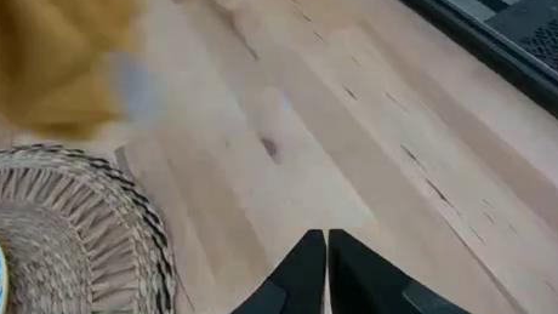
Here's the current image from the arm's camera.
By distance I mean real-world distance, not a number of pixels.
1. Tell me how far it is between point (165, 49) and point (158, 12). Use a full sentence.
The 3D distance between point (165, 49) and point (158, 12) comes to 0.083 m.
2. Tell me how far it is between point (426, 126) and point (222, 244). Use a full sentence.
The 3D distance between point (426, 126) and point (222, 244) comes to 0.206 m.
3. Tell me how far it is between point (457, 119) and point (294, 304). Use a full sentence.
The 3D distance between point (457, 119) and point (294, 304) comes to 0.333 m.
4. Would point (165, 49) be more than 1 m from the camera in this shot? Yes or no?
no
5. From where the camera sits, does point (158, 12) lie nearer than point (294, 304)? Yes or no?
no
